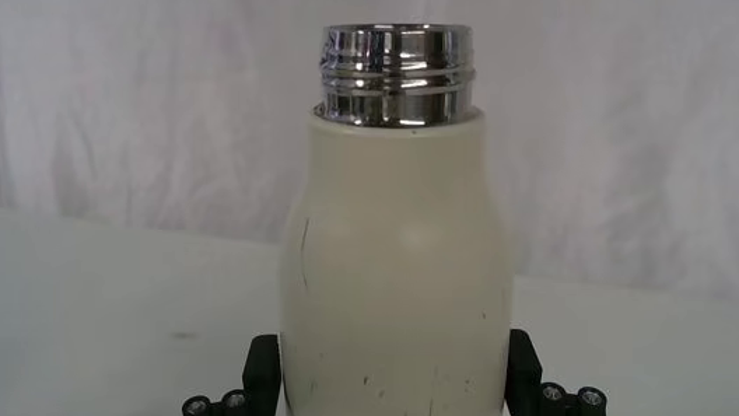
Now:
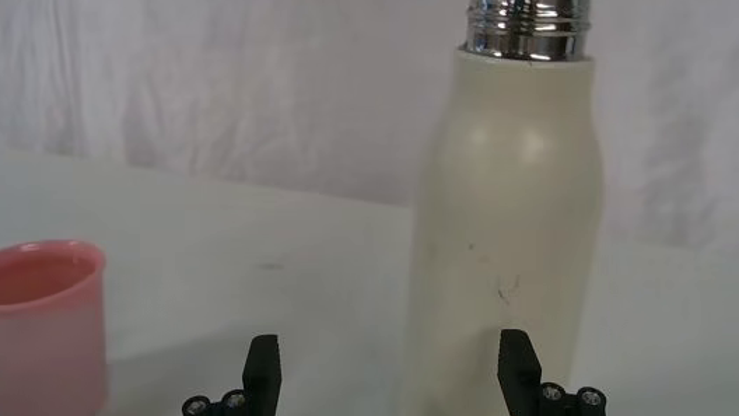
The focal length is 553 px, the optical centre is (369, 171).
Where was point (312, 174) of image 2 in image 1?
[254, 217]
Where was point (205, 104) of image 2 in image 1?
[137, 145]
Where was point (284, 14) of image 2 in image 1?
[215, 47]
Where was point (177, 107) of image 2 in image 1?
[108, 149]
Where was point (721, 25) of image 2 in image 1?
[678, 48]
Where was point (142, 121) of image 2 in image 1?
[71, 165]
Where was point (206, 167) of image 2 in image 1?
[142, 212]
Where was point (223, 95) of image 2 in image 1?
[155, 136]
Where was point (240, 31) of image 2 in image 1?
[169, 67]
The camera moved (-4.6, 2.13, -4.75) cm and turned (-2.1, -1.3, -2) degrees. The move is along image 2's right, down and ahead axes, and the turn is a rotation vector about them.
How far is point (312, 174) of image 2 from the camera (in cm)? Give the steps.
Same point in image 1: (254, 217)
Lens distortion: small
Without the rotation = (254, 217) rotated by (2.1, 1.3, 2) degrees = (266, 193)
Disparity in x = 266 − 312 = -46 px
Pixels from centre = 266 − 369 = -103 px
Depth = (focal length × move right − pixels from centre × move ahead) ÷ disparity = (553 × (-4.6) − (-103) × (-4.75)) ÷ (-46) = (-2543.8 − 489.25) ÷ (-46) = -3033.05 ÷ (-46) = 65.9 cm
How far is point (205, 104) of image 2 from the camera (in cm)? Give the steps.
Same point in image 1: (137, 145)
Lens distortion: small
Without the rotation = (137, 145) rotated by (2.1, 1.3, 2) degrees = (152, 117)
Disparity in x = 152 − 205 = -53 px
Pixels from centre = 152 − 369 = -217 px
Depth = (focal length × move right − pixels from centre × move ahead) ÷ disparity = (553 × (-4.6) − (-217) × (-4.75)) ÷ (-53) = (-2543.8 − 1030.75) ÷ (-53) = -3574.55 ÷ (-53) = 67.4 cm
